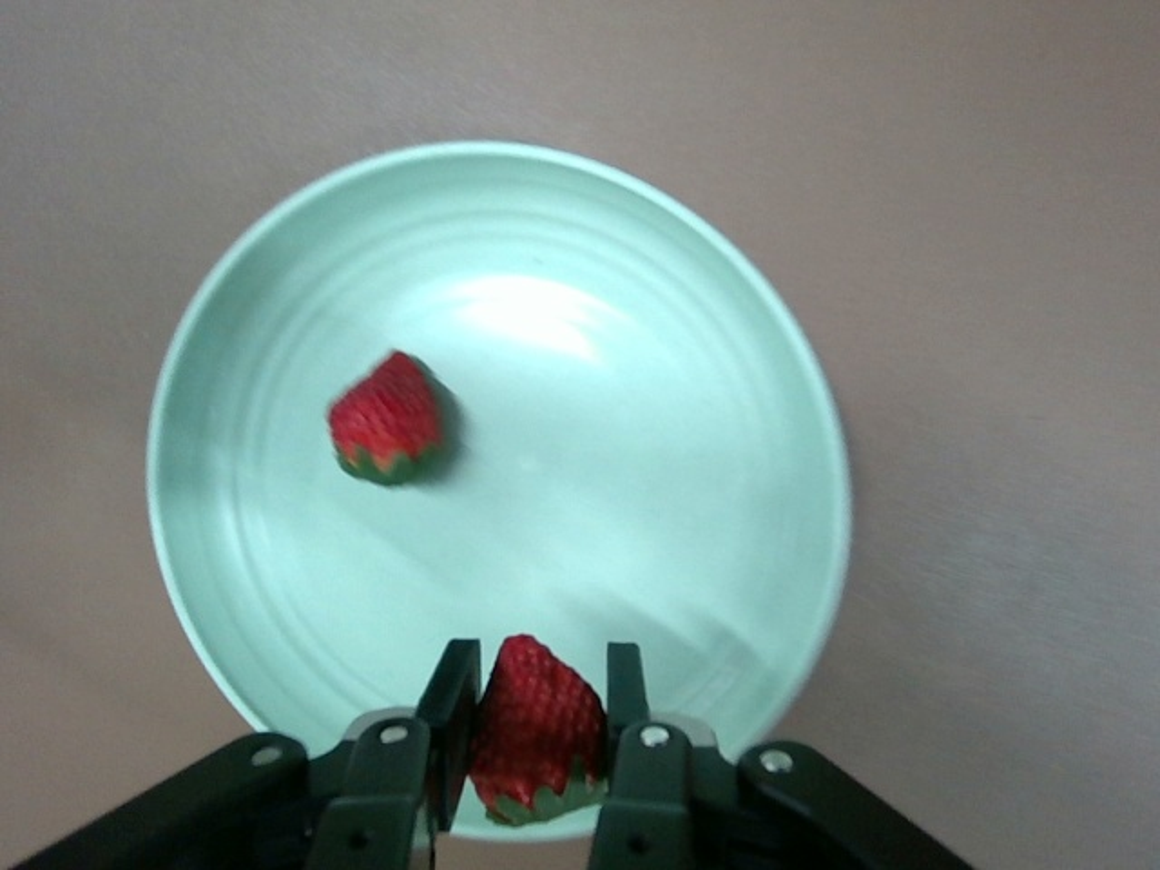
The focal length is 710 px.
**Question:** How far do you reckon the pale mint-green plate at (642, 488) is from the small red strawberry at (385, 425)? Round it.
**Answer:** Somewhere around 3 inches.

